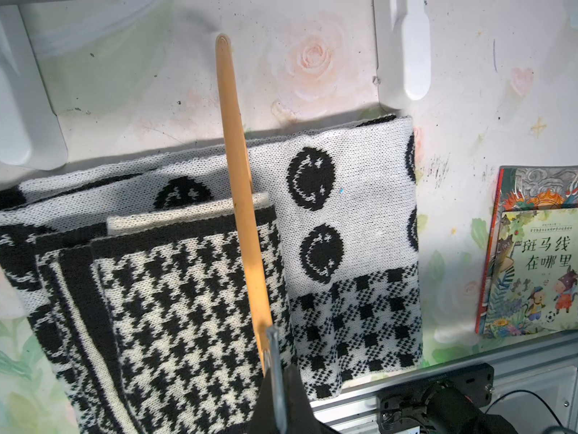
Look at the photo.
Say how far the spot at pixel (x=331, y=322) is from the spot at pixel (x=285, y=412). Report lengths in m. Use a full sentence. The 3D distance between the spot at pixel (x=331, y=322) and the spot at pixel (x=285, y=412) comes to 0.246 m.
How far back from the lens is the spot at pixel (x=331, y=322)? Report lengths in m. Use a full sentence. From the viewpoint of this photo, the spot at pixel (x=331, y=322) is 0.291 m away.
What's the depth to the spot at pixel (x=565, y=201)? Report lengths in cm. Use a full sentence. The spot at pixel (x=565, y=201) appears at a camera distance of 37.5 cm.
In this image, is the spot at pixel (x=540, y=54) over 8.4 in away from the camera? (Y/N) Y.
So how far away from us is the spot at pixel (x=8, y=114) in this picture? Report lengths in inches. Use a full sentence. The camera sees the spot at pixel (x=8, y=114) at a depth of 7.5 in.
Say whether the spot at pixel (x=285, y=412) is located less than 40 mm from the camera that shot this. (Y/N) N.
